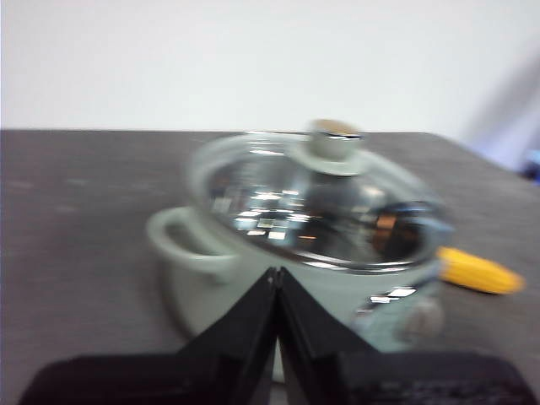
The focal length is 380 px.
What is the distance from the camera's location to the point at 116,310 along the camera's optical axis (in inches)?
14.00

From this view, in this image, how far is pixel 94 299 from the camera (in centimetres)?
36.2

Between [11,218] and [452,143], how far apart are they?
1023 mm

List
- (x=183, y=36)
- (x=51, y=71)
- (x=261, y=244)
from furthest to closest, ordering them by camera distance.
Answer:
(x=183, y=36)
(x=51, y=71)
(x=261, y=244)

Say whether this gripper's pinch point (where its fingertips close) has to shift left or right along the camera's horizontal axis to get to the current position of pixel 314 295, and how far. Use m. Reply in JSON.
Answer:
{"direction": "right", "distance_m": 0.026}

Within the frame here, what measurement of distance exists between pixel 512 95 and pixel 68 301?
1175mm

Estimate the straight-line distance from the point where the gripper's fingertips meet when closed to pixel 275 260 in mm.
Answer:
124

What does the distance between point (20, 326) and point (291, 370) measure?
1.041ft

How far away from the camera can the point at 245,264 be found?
263 mm

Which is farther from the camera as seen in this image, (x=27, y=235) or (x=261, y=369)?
(x=27, y=235)

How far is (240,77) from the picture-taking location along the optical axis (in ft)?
2.54

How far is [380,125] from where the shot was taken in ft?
3.22

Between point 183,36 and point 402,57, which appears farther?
point 402,57

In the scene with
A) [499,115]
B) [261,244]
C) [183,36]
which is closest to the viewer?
[261,244]

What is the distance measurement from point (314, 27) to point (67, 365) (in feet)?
2.68

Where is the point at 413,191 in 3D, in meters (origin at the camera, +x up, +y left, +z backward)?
(0.011, -0.139, -0.391)

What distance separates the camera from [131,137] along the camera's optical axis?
69.3cm

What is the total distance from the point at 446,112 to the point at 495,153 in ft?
0.92

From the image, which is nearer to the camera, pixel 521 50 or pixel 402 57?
pixel 402 57

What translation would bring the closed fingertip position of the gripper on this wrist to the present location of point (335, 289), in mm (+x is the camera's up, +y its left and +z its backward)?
(-31, -39, -123)

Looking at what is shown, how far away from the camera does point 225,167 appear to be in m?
0.38

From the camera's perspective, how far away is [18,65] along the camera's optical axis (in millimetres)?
602

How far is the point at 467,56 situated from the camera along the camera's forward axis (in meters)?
0.95

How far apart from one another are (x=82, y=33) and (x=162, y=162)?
240mm

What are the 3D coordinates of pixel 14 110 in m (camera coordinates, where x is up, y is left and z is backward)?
(0.152, 0.429, -0.631)

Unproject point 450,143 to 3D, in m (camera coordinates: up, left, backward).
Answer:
(0.163, -0.481, -1.061)

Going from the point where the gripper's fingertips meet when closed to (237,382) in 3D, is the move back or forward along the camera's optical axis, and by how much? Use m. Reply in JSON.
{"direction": "back", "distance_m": 0.063}
